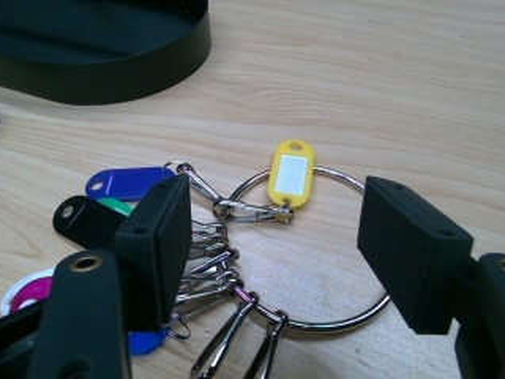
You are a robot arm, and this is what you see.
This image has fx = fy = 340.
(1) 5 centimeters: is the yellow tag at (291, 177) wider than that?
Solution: no
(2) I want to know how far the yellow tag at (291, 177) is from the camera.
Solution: Estimated at 17.5 centimeters.
